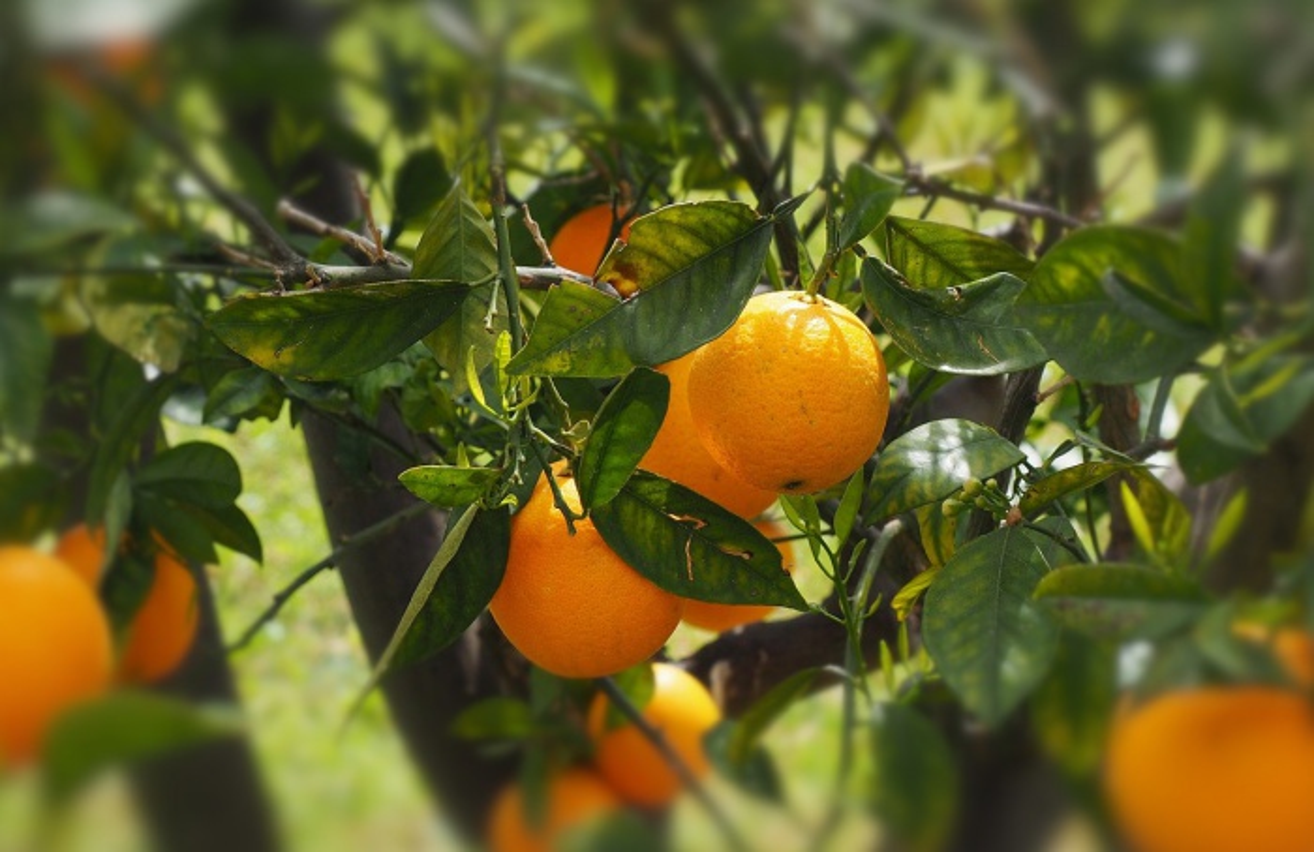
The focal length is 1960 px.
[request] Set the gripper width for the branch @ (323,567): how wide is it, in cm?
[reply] 0.5 cm.
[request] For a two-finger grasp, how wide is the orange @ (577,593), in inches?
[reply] 2.8 in.
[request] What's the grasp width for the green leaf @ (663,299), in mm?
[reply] 45 mm.
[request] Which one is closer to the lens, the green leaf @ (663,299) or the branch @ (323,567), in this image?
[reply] The green leaf.
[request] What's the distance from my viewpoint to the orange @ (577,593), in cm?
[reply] 72.6 cm.
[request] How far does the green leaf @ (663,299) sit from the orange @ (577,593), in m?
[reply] 0.114 m.
